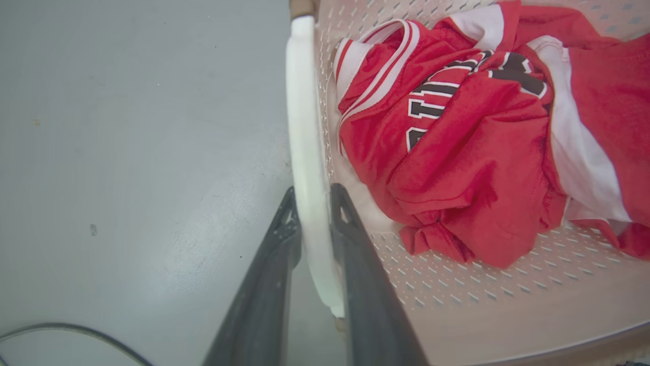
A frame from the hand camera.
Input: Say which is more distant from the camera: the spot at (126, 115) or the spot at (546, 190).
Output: the spot at (126, 115)
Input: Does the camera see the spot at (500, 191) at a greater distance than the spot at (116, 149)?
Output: nope
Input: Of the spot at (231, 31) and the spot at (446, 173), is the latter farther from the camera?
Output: nope
